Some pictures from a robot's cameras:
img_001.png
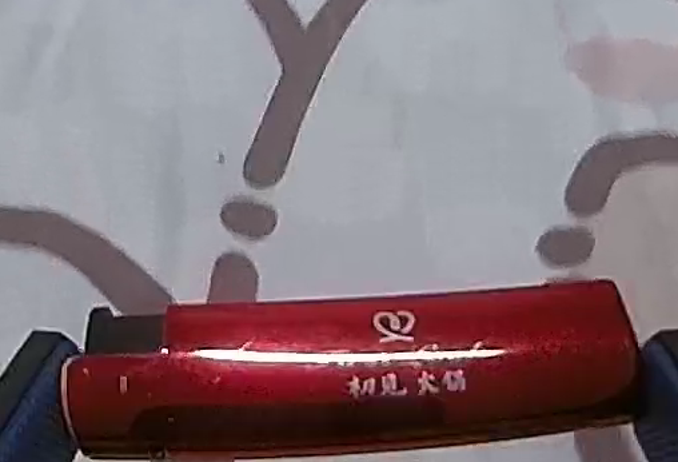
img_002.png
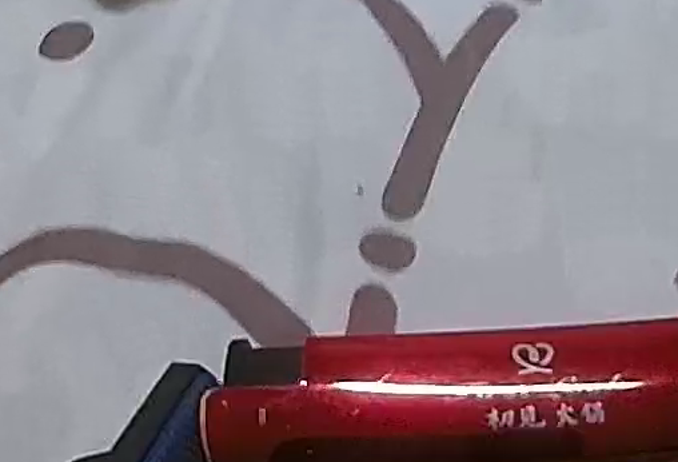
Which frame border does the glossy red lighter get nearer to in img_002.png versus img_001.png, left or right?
Right.
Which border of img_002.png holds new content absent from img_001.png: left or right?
Left.
